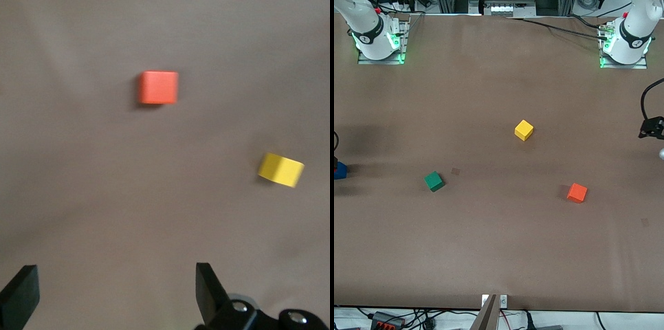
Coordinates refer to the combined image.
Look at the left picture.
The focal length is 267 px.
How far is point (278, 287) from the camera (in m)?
0.637
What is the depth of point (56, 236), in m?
0.491
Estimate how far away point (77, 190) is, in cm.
47.7
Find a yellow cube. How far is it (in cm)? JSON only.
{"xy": [281, 170], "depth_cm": 49.7}
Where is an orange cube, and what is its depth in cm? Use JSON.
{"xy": [159, 87], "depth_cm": 42.0}
